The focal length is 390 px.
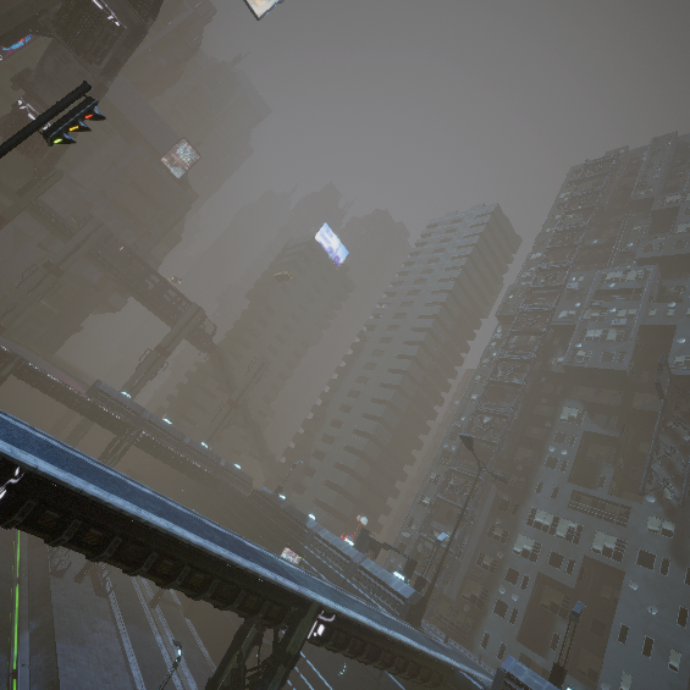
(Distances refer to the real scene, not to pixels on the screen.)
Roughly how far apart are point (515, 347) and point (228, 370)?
43379 millimetres

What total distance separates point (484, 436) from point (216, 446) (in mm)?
50375

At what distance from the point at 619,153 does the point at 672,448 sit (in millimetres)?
51401

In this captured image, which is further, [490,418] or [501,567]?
[490,418]

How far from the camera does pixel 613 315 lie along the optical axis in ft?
149

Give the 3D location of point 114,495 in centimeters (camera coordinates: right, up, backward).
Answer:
(-708, -460, -1166)

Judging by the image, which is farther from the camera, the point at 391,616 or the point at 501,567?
the point at 501,567

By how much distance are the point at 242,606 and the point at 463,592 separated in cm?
3233

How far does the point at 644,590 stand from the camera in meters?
32.1

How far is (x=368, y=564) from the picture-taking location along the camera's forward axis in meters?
31.9

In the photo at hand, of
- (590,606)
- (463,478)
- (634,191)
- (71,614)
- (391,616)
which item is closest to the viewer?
(391,616)

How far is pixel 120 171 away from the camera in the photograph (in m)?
62.7

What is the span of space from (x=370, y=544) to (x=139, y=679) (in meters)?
19.3

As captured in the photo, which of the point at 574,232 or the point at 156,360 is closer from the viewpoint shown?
the point at 156,360

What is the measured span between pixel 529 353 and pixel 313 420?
124 ft

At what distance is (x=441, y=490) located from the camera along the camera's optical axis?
44853 mm

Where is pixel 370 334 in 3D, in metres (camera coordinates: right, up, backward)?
(4.86, 2.13, -77.19)

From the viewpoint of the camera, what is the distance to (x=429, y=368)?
2681 inches

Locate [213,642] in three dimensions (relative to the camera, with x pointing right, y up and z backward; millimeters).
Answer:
(-12104, -27204, -35237)

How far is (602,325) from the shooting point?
45.5 metres

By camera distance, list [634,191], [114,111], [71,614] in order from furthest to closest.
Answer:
[114,111], [634,191], [71,614]

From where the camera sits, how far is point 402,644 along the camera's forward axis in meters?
20.6

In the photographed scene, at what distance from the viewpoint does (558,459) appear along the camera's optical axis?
42.1 meters
